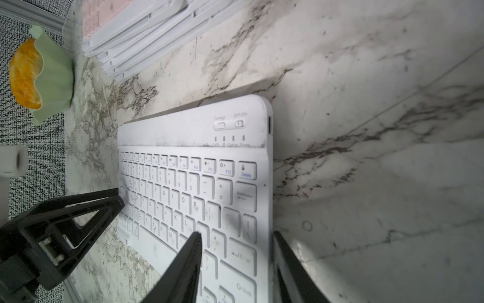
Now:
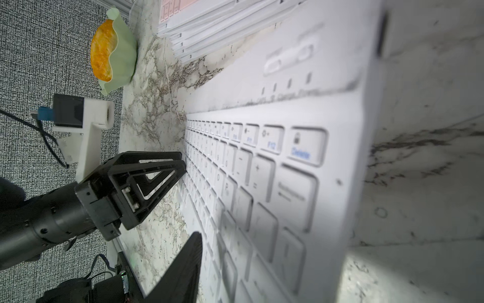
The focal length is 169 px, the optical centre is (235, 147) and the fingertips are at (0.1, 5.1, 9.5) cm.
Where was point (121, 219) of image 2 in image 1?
[37, 279]
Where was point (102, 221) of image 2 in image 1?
[10, 287]
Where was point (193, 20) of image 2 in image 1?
[115, 37]
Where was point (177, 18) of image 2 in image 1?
[98, 35]
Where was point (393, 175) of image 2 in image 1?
[311, 186]
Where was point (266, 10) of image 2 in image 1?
[183, 25]
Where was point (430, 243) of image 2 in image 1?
[349, 252]
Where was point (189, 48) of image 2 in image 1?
[120, 67]
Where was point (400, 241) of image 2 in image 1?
[326, 253]
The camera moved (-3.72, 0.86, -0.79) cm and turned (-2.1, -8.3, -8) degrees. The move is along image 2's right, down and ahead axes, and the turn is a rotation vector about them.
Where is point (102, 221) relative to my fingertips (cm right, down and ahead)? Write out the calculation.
In image 1: (10, 287)
Lens distortion: small
With the camera's turn undone = (10, 287) rotated by (2.1, 8.3, 8) degrees = (58, 231)
Disparity in x = 58 - 102 = -44 px
Pixels from centre = 58 - 235 = -177 px
Depth = (focal length · move right - pixels from centre · move ahead) / disparity = (169 · (-3.72) - (-177) · (-0.79)) / (-44) = (-628.68 - 139.83) / (-44) = -768.51 / (-44) = 17.5 cm
Right of the camera ≈ -13.7 cm
Down from the camera ≈ 7.2 cm
From the fingertips = (right, down, depth) - fingertips = (-13.7, 7.2, 17.5) - (0.1, 5.1, 9.5) = (-13.8, 2.1, 8.0) cm
Between the fingers? no
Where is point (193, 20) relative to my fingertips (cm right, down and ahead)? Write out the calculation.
In image 1: (115, 37)
Lens distortion: small
With the camera's turn undone = (115, 37) rotated by (2.1, 8.3, 8) degrees = (161, 24)
Disparity in x = 161 - 193 = -32 px
Pixels from centre = 161 - 235 = -74 px
Depth = (focal length · move right - pixels from centre · move ahead) / disparity = (169 · (-3.72) - (-74) · (-0.79)) / (-32) = (-628.68 - 58.46) / (-32) = -687.14 / (-32) = 21.5 cm
Right of the camera ≈ -5.3 cm
Down from the camera ≈ -15.0 cm
From the fingertips = (right, down, depth) - fingertips = (-5.3, -15.0, 21.5) - (0.1, 5.1, 9.5) = (-5.4, -20.1, 12.0) cm
Between the fingers? no
